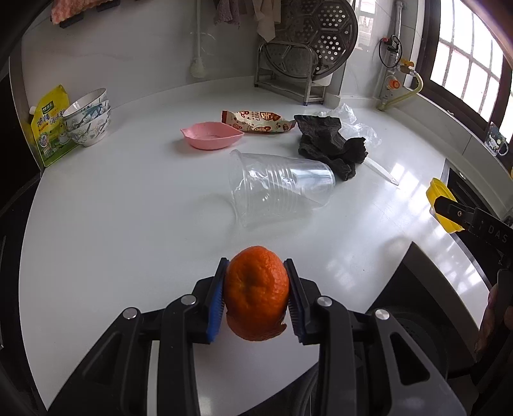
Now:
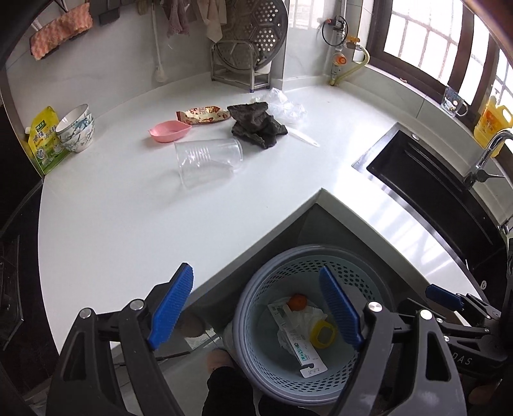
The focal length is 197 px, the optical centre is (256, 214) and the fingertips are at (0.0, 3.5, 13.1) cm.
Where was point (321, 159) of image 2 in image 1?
[403, 201]
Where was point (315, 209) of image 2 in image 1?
[400, 269]
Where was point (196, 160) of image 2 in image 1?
[269, 185]
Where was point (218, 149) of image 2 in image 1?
[305, 173]
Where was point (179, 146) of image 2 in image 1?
[247, 159]
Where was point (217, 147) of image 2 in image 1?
[303, 169]
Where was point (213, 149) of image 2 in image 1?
[299, 173]
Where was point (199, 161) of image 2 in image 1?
[271, 188]
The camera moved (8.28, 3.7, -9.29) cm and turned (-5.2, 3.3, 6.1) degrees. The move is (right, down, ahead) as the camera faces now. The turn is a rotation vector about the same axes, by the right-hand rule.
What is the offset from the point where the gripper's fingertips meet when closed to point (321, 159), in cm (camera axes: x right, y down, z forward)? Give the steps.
Match in image 1: (403, 201)
Lens distortion: too large to triangulate
Depth ≈ 33.2 cm
Right of the camera ≈ 11.7 cm
Down from the camera ≈ -10.0 cm
From the fingertips = (right, down, depth) − fingertips = (11.7, -10.0, 33.2) − (0.0, 3.5, 13.1) = (11.7, -13.5, 20.1) cm
Is that point where the fingertips would close? no
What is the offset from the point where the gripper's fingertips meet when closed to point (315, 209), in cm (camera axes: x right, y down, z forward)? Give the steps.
Match in image 1: (400, 269)
Lens distortion: too large to triangulate
Depth ≈ 34.8 cm
Right of the camera ≈ 10.8 cm
Down from the camera ≈ -0.9 cm
From the fingertips = (right, down, depth) − fingertips = (10.8, -0.9, 34.8) − (0.0, 3.5, 13.1) = (10.8, -4.4, 21.7) cm
Is that point where the fingertips would close? no
